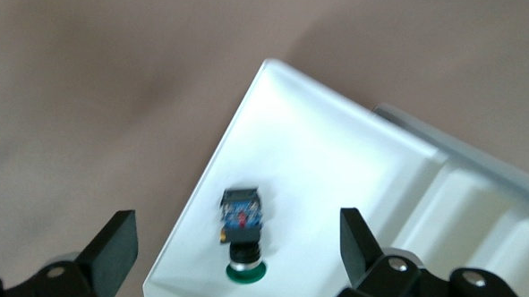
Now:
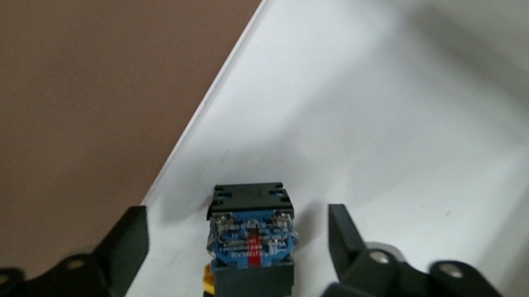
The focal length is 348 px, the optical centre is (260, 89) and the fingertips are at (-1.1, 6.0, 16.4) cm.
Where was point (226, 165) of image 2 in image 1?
[229, 180]
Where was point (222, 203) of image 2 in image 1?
[227, 198]
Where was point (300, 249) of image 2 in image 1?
[268, 223]
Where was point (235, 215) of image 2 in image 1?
[233, 204]
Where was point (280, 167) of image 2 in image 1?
[255, 181]
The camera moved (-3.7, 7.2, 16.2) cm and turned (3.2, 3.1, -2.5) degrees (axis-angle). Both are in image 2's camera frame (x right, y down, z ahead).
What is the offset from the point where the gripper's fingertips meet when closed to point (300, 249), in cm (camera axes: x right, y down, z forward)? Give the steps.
Same point in image 1: (268, 223)
Lens distortion: small
With the camera's turn undone = (268, 223) rotated by (-3.2, -3.1, 2.5) degrees = (243, 246)
Parallax in x = 243 - 300 = -57 px
Pixels from centre = 243 - 260 = -17 px
Depth = (focal length * move right - pixels from centre * move ahead) / parallax = (348 * (-3.7) - (-17) * 16.2) / (-57) = (-1287.6 - (-275.4)) / (-57) = -1012.2 / (-57) = 17.8 cm
Right of the camera = (x - centre x) * depth / focal length = (300 - 260) * 17.8 / 348 = 2.0 cm
Down from the camera = (y - centre y) * depth / focal length = (249 - 89) * 17.8 / 348 = 8.2 cm
From the fingertips = (right, down, depth) - fingertips = (2.0, 8.2, 17.8) - (-1.1, 6.0, 16.4) = (3.1, 2.2, 1.4) cm
Between the fingers? no
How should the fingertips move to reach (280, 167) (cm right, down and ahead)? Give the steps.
Same point in image 1: (255, 181)
Lens distortion: small
With the camera's turn undone = (255, 181) rotated by (-3.2, -3.1, 2.5) degrees = (231, 202)
Parallax in x = 231 - 280 = -49 px
Pixels from centre = 231 - 260 = -29 px
Depth = (focal length * move right - pixels from centre * move ahead) / parallax = (348 * (-3.7) - (-29) * 16.2) / (-49) = (-1287.6 - (-469.8)) / (-49) = -817.8 / (-49) = 16.7 cm
Right of the camera = (x - centre x) * depth / focal length = (280 - 260) * 16.7 / 348 = 1.0 cm
Down from the camera = (y - centre y) * depth / focal length = (167 - 89) * 16.7 / 348 = 3.7 cm
From the fingertips = (right, down, depth) - fingertips = (1.0, 3.7, 16.7) - (-1.1, 6.0, 16.4) = (2.1, -2.3, 0.3) cm
Between the fingers? no
